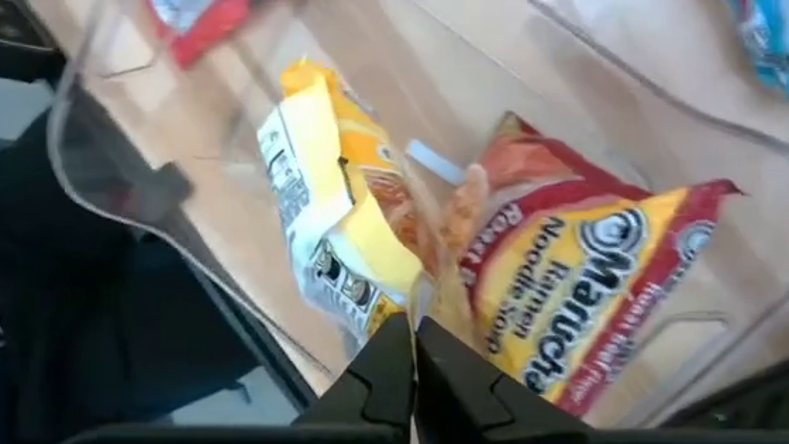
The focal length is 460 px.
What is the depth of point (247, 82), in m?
0.281
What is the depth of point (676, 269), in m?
0.165
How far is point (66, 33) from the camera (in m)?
0.309
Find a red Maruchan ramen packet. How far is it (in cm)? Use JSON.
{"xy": [574, 247], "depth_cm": 17.7}
